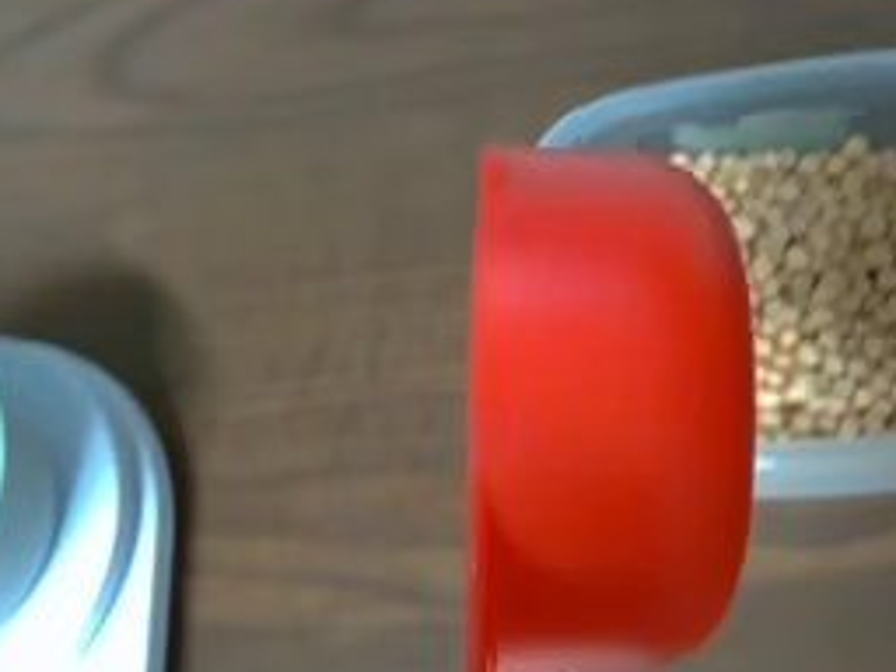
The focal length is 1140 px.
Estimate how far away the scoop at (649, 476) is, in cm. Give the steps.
Physical size ~ 2.4 cm
Endpoints: (471, 473), (751, 479)
Size in pixels = sqrt((751 - 471)**2 + (479 - 473)**2) = 280 px
Depth = focal length * physical size / size in pixels = 1140 * 2.4 / 280 = 9.8 cm
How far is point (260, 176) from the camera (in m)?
0.450
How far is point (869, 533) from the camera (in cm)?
34.2
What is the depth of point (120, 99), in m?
0.485
